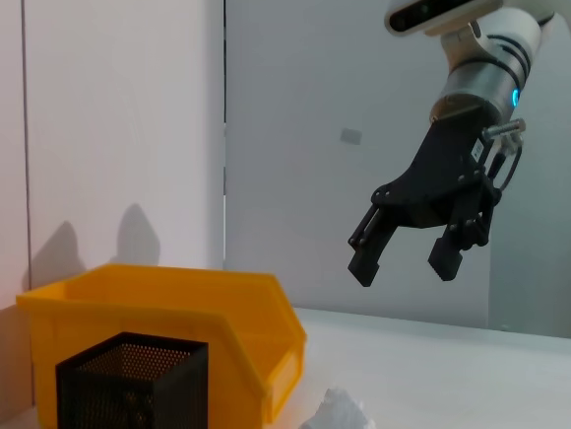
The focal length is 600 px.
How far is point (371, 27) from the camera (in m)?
0.878
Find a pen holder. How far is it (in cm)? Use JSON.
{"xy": [134, 381], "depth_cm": 36.4}
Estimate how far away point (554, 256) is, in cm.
258.6
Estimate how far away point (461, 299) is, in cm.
87.6
